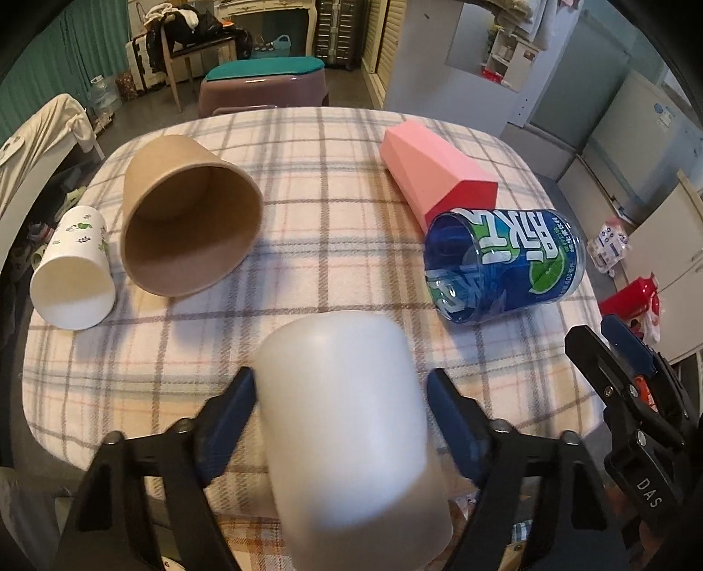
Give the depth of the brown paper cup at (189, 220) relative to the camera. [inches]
7.1 inches
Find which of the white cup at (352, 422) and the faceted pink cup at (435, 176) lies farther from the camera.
the faceted pink cup
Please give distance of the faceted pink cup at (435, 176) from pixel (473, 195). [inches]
1.1 inches
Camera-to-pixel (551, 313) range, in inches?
7.0 inches
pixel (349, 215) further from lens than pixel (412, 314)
yes
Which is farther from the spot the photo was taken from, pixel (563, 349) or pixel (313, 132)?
pixel (313, 132)
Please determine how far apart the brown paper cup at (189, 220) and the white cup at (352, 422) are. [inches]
7.4 inches
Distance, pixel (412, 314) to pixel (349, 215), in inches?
3.5 inches
